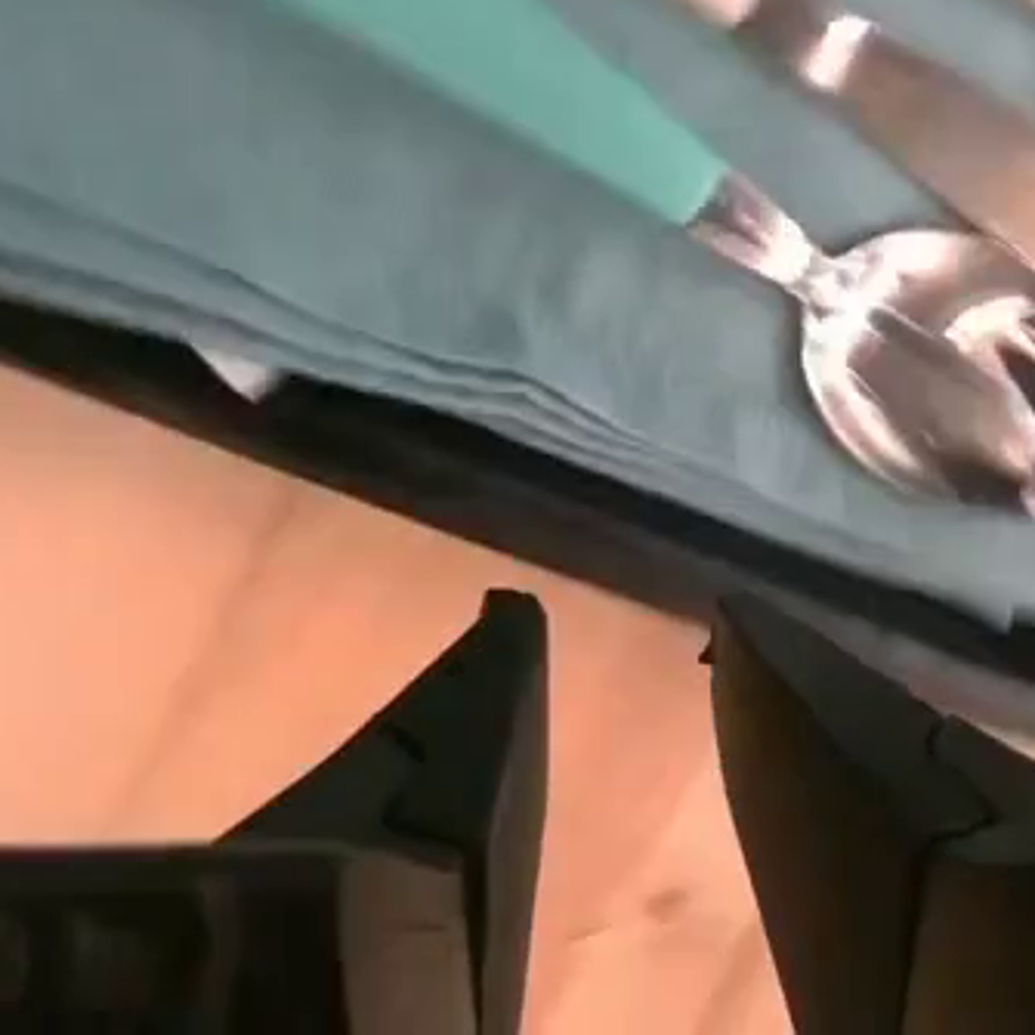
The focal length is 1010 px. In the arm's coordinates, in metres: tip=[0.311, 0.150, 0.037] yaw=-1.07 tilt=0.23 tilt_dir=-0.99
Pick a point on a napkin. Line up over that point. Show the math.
Napkin: at (23, 94)
Where the gripper would land: (559, 501)
Gap right in the image ≈ -0.064 m
Gap up in the image ≈ 0.057 m
Image right, in the arm's axes = (cos(yaw), sin(yaw)) = (cos(-1.07), sin(-1.07)) = (0.480, -0.877)
Image up, in the arm's axes = (-sin(yaw), cos(yaw)) = (0.877, 0.480)
Move = gap right · image right + gap up · image up = -0.064 · (0.480, -0.877) + 0.057 · (0.877, 0.480) = (0.019, 0.083) m
Target = tip + move = (0.311, 0.150) + (0.019, 0.083) = (0.330, 0.233) m
Length of the move = √(0.019² + 0.083²) = 0.085 m
Lined up already (within 0.02 m)? 0.085 ≥ 0.02, so no
